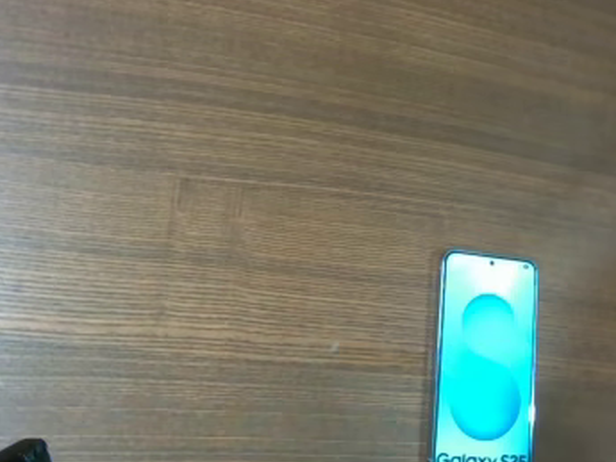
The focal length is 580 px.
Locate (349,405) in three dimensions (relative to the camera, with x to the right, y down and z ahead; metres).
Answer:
(0.025, 0.107, 0.348)

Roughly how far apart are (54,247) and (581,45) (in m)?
0.398

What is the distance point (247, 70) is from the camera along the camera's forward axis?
0.374 meters

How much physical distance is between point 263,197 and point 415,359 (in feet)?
0.461

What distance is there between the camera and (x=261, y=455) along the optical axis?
0.332m

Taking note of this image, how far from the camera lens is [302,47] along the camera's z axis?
0.386 metres

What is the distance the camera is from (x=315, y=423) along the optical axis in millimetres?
342

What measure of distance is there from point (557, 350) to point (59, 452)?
12.54 inches

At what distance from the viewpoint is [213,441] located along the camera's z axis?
1.074ft

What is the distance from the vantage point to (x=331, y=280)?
1.183 feet

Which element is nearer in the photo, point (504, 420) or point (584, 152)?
point (504, 420)

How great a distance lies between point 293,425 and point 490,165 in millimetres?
221

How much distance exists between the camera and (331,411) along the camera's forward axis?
0.346m

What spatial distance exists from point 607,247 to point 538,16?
0.181 meters

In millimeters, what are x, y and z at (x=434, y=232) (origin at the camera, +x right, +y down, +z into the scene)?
(85, 1, 383)

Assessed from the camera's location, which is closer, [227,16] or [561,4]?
[227,16]

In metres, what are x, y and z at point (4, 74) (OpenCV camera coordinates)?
(-0.170, -0.088, 0.340)

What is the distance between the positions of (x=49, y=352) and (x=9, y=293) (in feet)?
0.125

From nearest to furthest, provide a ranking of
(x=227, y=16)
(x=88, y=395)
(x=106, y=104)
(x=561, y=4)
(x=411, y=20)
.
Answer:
(x=88, y=395), (x=106, y=104), (x=227, y=16), (x=411, y=20), (x=561, y=4)

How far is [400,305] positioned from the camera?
14.48 inches

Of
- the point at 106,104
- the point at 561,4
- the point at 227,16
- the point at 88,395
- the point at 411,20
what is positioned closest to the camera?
the point at 88,395

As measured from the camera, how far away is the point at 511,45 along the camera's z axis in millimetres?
425

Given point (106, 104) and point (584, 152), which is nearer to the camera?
point (106, 104)
